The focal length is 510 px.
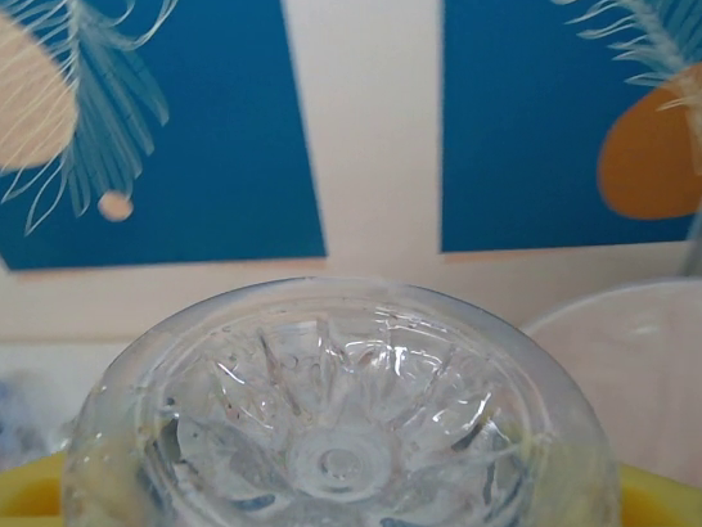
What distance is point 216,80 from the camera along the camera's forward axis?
44.9cm

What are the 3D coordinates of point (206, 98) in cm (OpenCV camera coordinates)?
(-13.3, -15.2, 46.0)

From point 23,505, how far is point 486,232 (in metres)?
0.517

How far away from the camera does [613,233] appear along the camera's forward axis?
53.3 centimetres

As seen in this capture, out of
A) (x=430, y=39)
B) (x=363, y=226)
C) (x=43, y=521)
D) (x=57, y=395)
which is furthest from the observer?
(x=57, y=395)

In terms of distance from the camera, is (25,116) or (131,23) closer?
(131,23)

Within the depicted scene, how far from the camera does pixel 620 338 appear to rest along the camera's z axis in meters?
0.255

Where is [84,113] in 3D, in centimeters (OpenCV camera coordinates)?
(-25.8, -14.5, 47.6)

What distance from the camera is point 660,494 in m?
0.067

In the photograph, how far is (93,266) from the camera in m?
0.606

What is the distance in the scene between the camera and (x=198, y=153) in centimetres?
49.7

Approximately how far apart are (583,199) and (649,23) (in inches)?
6.39

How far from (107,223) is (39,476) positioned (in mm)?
552

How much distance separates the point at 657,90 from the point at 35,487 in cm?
50.8

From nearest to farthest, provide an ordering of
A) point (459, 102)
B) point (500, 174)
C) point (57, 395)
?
point (459, 102), point (500, 174), point (57, 395)

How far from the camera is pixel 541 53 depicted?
1.380ft

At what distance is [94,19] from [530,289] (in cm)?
51.5

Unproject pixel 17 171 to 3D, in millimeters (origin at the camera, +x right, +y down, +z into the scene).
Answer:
(-358, -99, 522)

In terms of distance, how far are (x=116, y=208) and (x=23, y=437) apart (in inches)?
10.52

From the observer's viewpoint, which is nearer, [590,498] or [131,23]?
[590,498]

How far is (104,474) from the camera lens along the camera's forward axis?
0.228 feet

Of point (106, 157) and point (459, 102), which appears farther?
point (106, 157)

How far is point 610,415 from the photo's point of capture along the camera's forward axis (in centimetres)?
26.7
